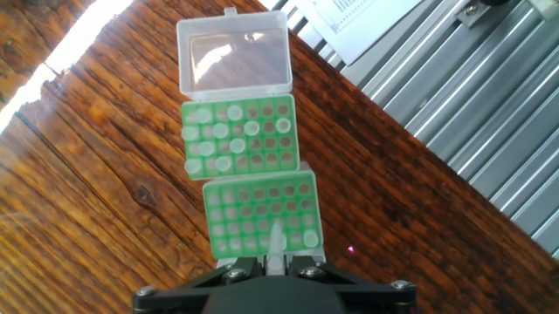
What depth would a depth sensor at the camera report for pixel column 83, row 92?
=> Approximately 57.0cm.
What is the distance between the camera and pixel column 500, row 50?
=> About 54.4cm.
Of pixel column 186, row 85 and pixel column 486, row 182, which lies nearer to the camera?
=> pixel column 186, row 85
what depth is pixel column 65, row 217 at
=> Roughly 58.2cm.
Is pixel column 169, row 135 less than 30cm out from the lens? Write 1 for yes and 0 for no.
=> 0
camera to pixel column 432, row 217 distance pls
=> Pixel column 432, row 217 sits about 55.8cm away.
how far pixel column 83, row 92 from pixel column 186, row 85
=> About 21.7cm.
